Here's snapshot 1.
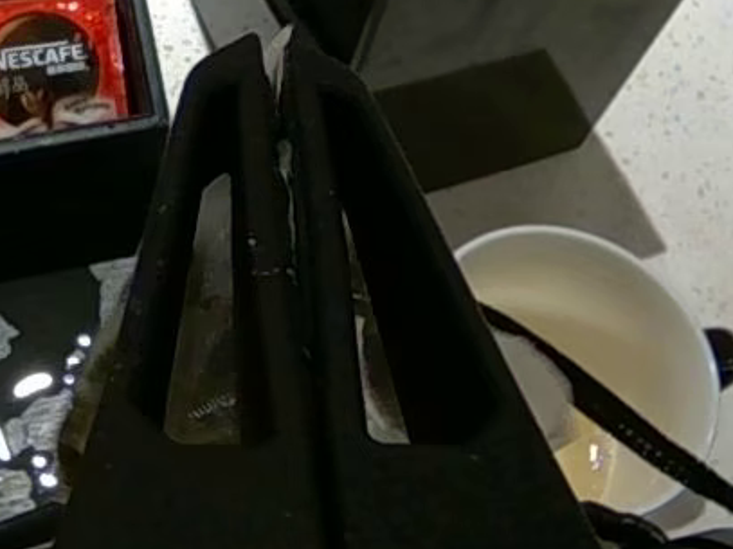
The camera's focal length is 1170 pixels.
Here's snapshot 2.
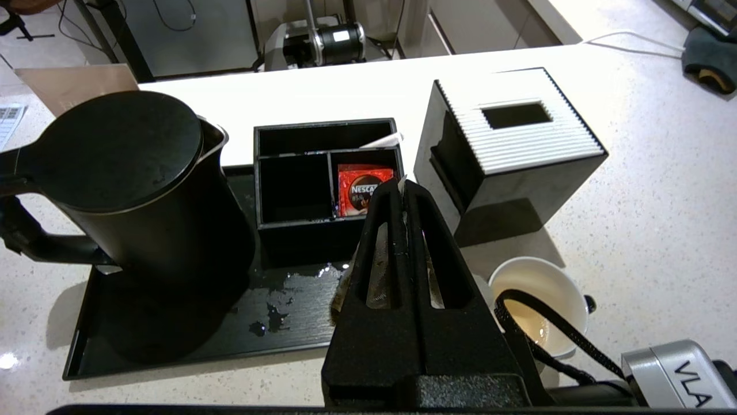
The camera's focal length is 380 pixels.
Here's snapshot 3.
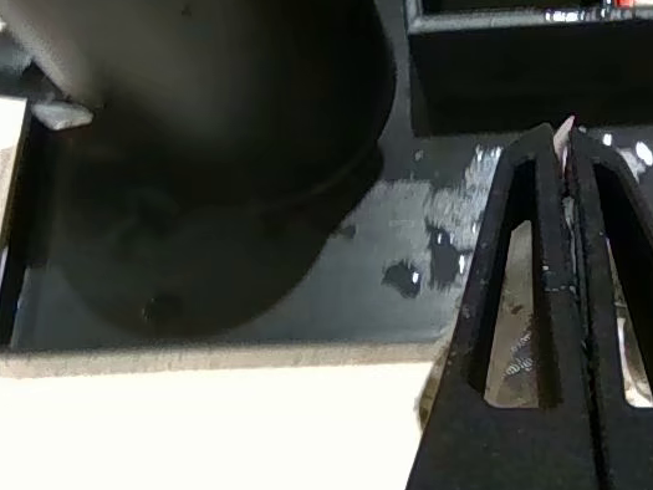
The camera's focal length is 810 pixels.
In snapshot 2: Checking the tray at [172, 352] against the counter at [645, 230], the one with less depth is the tray.
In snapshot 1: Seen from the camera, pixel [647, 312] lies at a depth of 377 millimeters.
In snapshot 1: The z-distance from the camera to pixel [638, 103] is 527 millimeters.
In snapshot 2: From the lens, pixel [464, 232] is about 423 millimeters away.
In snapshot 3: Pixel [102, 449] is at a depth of 361 millimeters.
